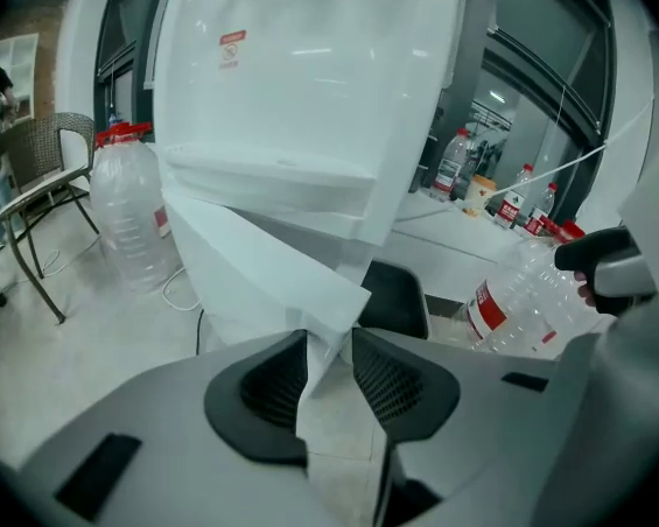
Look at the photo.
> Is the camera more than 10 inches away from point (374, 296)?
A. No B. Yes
B. Yes
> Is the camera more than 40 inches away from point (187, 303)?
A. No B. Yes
A. No
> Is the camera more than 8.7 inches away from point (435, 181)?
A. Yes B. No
A. Yes
